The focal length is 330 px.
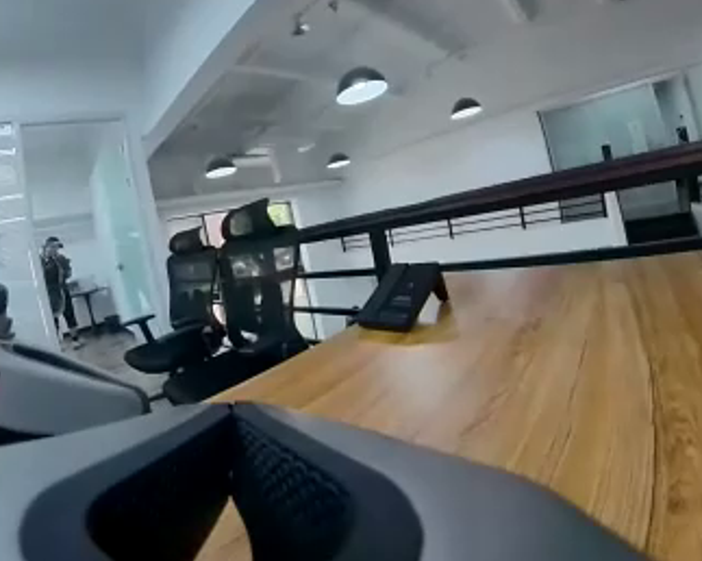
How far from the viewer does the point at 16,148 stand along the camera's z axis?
1509mm

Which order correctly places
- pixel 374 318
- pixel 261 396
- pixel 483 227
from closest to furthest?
pixel 261 396, pixel 374 318, pixel 483 227

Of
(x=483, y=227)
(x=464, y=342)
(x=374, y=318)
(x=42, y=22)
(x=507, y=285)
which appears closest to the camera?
(x=464, y=342)

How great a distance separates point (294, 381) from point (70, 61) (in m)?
3.290

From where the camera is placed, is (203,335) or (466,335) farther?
(203,335)

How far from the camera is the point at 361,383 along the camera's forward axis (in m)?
0.496

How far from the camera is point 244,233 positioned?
146.6cm

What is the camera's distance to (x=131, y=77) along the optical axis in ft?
7.159

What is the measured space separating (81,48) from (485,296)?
3496mm

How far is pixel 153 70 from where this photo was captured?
2.102 m

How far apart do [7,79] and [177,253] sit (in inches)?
85.93

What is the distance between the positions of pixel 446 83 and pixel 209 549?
651.3cm

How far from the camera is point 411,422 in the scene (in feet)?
1.272

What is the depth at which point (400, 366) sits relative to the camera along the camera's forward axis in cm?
53.3

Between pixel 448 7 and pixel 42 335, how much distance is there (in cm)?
590.1

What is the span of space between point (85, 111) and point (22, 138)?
59.5cm

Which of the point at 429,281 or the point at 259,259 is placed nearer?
the point at 429,281

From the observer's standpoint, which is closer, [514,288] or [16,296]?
[514,288]

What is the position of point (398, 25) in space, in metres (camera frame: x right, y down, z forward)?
(0.867, -3.300, 3.811)

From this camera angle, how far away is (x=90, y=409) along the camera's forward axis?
0.353ft

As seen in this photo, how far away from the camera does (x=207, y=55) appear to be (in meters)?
1.567

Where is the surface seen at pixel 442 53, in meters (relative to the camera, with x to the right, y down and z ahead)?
(1.694, -3.521, 4.804)

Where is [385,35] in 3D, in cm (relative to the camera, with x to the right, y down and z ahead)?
(69.4, -326.8, 397.5)
